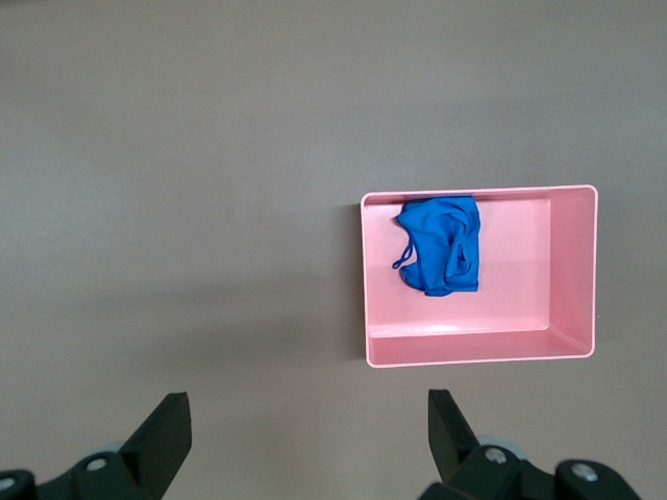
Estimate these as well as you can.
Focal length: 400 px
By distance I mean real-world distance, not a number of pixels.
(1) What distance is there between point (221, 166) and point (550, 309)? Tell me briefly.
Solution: I get 58 cm.
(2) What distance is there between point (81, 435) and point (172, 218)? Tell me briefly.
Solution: I get 41 cm.
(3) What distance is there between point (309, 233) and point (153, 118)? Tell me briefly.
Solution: I get 30 cm.
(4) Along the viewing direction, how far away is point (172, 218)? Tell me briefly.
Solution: 64 cm, roughly.
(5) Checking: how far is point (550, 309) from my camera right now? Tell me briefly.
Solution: Its depth is about 66 cm.
